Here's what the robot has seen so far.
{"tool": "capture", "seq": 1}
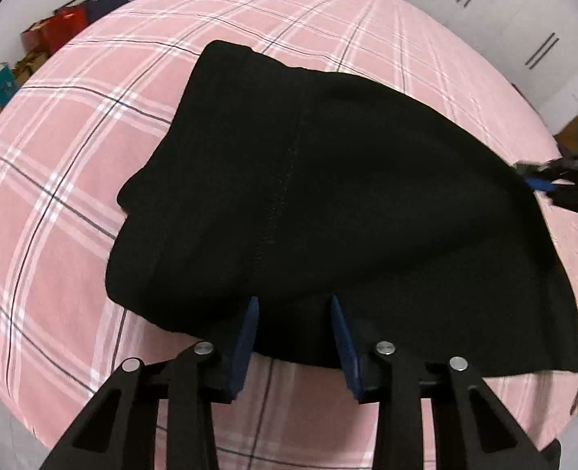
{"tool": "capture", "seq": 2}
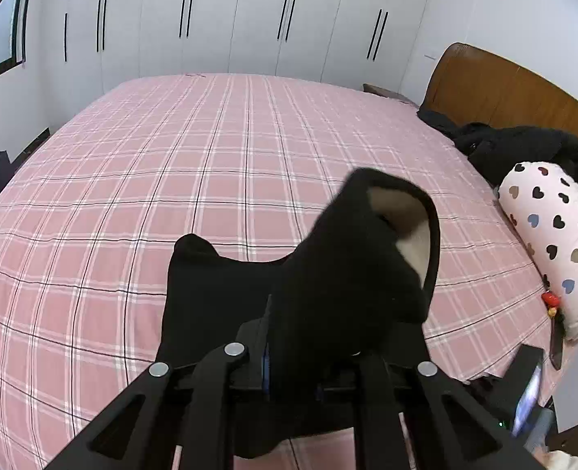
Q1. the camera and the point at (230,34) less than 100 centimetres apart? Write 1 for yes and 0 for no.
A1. 0

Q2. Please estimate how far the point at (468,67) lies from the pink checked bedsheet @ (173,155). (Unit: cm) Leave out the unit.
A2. 191.5

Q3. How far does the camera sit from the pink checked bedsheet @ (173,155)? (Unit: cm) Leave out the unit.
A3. 50.8

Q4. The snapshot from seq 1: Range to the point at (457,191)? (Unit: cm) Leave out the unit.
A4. 16.8

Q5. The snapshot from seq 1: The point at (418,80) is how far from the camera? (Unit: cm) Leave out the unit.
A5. 23.9

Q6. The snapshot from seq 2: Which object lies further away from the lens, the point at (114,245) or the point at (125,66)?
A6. point at (125,66)

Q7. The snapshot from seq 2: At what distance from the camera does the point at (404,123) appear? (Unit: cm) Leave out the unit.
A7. 102.4

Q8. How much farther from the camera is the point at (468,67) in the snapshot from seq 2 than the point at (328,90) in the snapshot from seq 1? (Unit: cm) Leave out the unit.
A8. 94.1

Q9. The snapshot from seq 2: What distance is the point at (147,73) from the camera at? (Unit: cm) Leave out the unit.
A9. 156.9

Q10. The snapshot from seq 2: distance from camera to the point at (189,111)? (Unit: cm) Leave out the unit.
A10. 70.6

